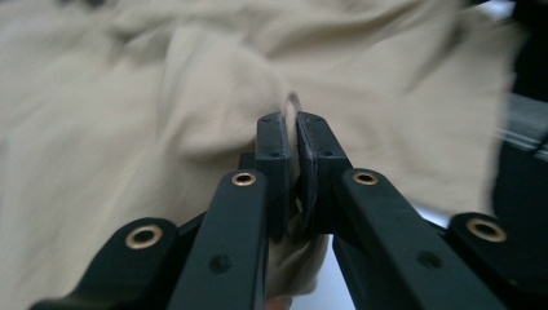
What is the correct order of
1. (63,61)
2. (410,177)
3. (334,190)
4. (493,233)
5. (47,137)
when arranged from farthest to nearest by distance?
(63,61), (47,137), (410,177), (334,190), (493,233)

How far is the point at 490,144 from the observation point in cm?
20.7

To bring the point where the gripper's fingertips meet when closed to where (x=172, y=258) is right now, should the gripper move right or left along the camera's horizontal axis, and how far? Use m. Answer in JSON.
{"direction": "left", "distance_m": 0.026}

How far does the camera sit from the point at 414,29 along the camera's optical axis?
28.5 centimetres

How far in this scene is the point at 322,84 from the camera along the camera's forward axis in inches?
9.07

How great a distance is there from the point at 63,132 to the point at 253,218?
0.764 ft

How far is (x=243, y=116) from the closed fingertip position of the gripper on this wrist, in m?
0.043

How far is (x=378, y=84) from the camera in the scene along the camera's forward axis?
229 millimetres

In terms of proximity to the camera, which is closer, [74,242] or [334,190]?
[334,190]

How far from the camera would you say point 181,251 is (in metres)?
0.064

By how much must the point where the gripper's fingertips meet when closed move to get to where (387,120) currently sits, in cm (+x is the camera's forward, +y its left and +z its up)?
(10.0, -7.9, 2.1)

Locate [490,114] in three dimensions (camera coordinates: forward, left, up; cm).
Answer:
(22.7, -17.7, 3.4)

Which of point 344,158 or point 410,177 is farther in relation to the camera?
point 410,177

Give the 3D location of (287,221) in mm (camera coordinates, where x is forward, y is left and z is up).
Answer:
(89, -4, -21)

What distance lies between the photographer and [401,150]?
19.2 cm

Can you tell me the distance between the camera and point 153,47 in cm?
27.8

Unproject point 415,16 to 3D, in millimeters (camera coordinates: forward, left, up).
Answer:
(294, -149, 147)

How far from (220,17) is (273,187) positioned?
22.8 cm

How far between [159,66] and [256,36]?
0.326 feet

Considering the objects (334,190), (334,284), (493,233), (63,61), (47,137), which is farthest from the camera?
(63,61)

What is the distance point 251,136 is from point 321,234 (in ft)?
0.196

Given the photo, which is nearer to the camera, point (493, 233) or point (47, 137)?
point (493, 233)

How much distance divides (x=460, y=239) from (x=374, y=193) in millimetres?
21

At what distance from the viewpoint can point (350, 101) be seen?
21.3cm

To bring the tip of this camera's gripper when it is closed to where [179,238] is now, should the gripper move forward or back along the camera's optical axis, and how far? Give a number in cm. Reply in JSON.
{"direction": "back", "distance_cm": 4.5}

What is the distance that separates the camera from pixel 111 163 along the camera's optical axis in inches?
8.07
